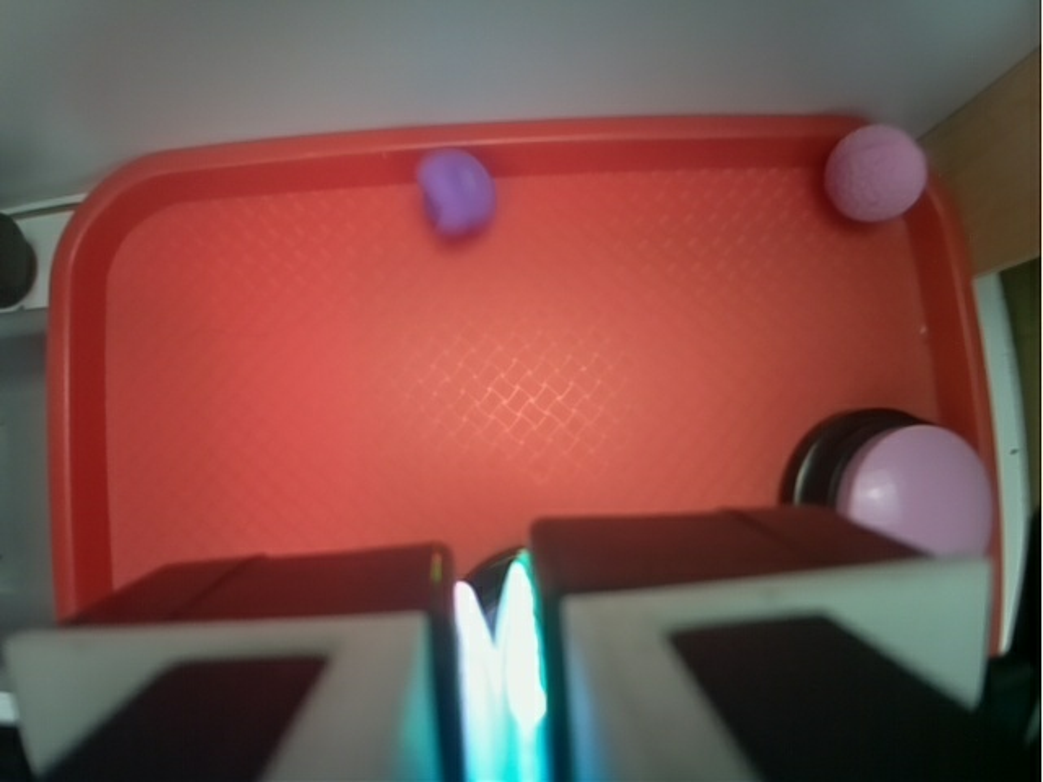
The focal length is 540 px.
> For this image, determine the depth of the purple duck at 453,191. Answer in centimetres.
About 21.9 cm.
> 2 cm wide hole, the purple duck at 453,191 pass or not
no
